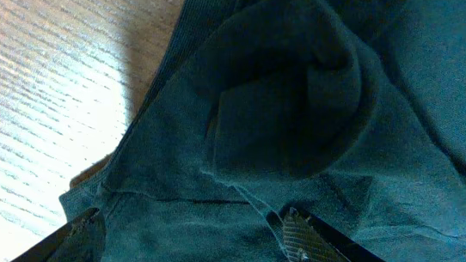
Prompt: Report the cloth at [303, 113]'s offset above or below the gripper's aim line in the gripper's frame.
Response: 3.3 cm up

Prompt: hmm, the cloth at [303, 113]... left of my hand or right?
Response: right

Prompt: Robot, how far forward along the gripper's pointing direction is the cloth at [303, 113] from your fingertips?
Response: 1.8 cm

